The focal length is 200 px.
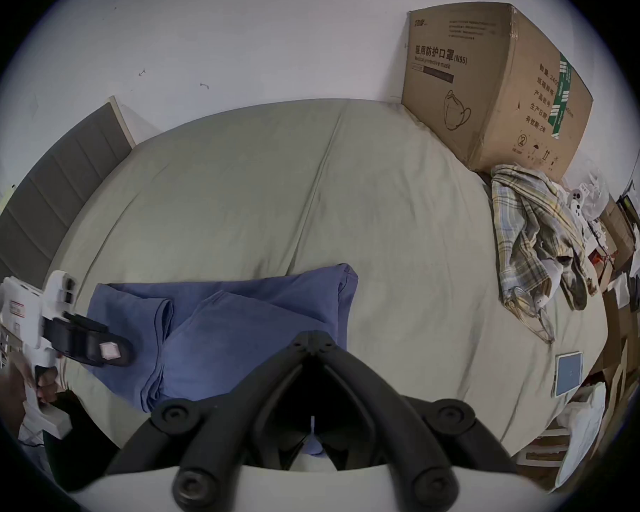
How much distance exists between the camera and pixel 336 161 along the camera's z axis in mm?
388

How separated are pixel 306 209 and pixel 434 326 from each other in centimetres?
24.8

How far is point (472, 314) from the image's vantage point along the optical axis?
0.689 ft

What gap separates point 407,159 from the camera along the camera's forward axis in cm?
40.1

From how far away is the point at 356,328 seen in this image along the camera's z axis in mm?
210

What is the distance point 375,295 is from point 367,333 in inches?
1.86

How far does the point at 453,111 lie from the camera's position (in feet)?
1.34

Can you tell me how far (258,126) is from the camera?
53.8 centimetres

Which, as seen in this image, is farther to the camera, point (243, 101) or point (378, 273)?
point (243, 101)

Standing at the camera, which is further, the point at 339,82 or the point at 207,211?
the point at 339,82

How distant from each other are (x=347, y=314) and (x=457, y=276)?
0.17 m

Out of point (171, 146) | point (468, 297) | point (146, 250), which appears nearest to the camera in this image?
point (468, 297)

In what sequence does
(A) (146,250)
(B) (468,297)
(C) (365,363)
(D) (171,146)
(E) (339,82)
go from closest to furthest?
(C) (365,363) < (B) (468,297) < (A) (146,250) < (D) (171,146) < (E) (339,82)

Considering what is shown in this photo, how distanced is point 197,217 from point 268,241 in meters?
0.16

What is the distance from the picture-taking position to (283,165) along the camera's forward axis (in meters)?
0.39

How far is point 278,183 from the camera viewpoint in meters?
0.35

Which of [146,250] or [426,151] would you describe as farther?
[426,151]

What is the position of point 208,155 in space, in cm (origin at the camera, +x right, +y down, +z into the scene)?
(-30.7, -27.8, 44.9)

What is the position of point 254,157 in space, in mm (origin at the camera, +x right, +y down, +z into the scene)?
(-152, -229, 414)

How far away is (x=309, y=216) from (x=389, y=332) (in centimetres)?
19.7

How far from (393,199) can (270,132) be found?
41.7cm

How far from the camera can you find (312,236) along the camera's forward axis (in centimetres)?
27.9

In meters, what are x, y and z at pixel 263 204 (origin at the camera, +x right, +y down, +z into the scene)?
(-0.095, -0.086, 0.319)
